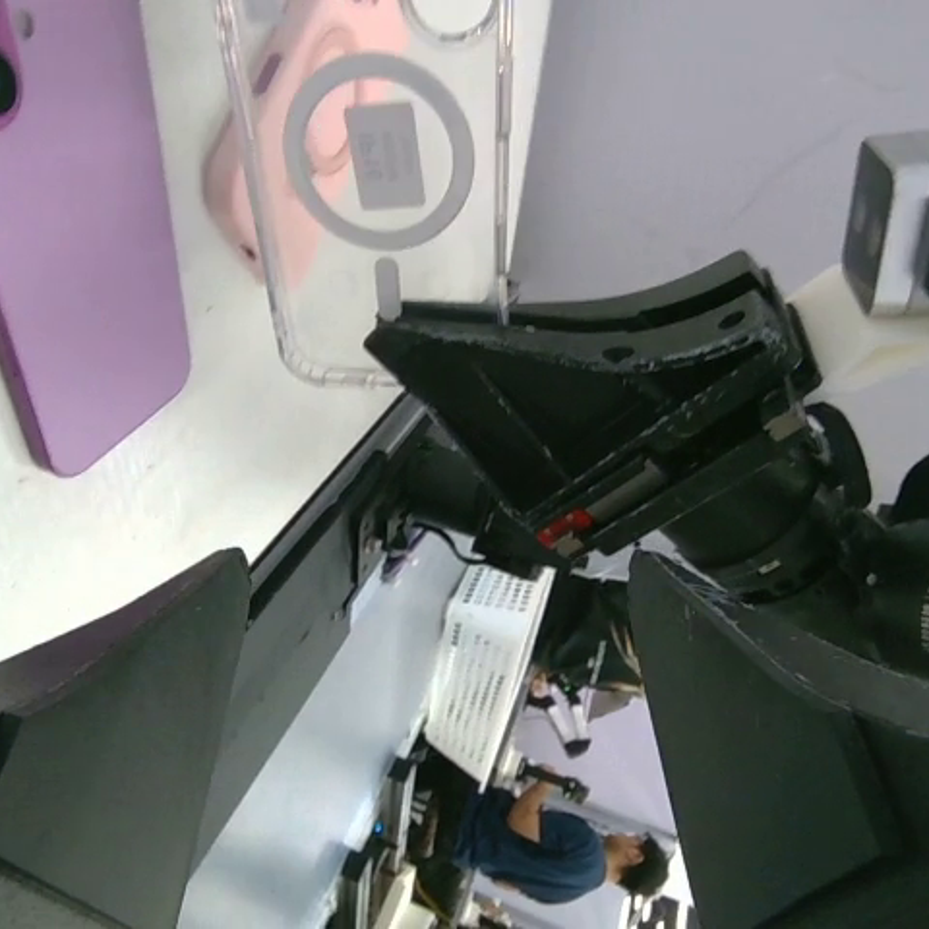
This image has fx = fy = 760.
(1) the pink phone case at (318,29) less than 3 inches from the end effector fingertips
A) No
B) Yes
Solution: A
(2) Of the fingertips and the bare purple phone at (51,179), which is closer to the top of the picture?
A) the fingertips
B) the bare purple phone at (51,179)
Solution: B
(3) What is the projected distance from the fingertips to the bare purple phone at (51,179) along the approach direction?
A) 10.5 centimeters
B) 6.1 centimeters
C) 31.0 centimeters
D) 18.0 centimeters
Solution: A
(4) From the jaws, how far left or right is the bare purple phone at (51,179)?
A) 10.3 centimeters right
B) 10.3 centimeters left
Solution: B
